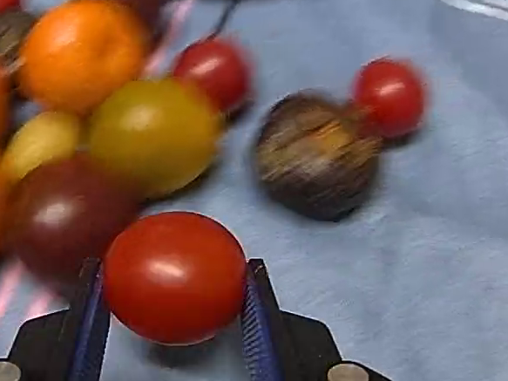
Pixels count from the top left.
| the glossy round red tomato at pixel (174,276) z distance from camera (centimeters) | 11 |
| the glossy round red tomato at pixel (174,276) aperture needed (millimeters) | 30 |
